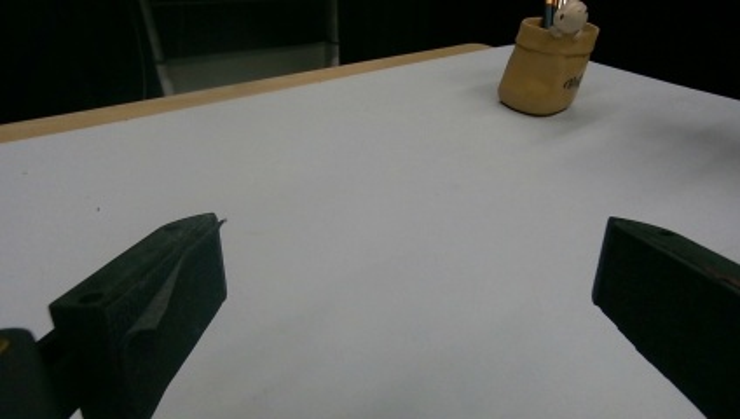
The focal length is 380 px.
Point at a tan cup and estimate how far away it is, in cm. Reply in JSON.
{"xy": [548, 60], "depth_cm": 34.5}
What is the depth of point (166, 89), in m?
1.463
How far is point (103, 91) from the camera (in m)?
1.385
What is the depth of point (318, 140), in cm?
32.0
